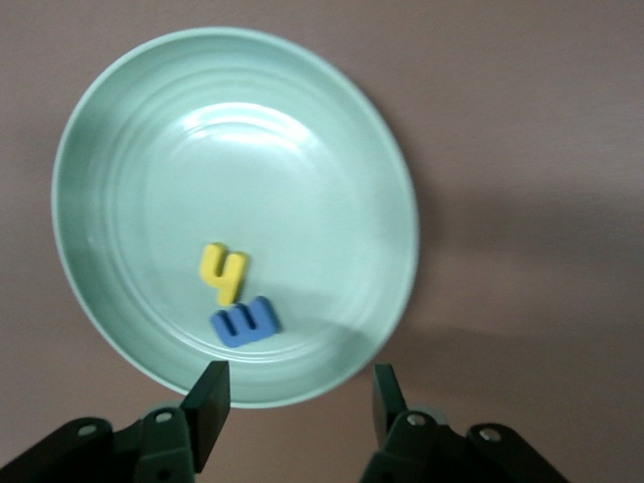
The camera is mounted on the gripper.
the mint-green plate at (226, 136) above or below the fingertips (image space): Above
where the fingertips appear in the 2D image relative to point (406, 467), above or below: Above
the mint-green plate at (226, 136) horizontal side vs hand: Left
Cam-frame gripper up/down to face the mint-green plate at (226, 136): Up
